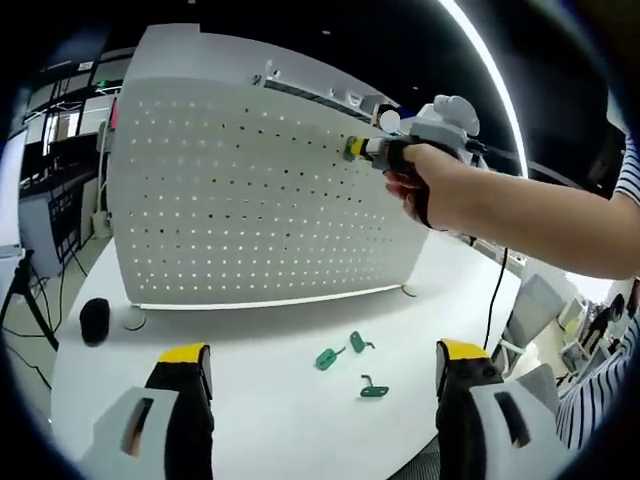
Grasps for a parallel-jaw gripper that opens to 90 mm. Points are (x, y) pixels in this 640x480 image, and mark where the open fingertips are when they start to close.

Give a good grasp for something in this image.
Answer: [[347, 330], [364, 358]]

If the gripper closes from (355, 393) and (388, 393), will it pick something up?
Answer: Yes

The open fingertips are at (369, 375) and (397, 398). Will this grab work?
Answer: No

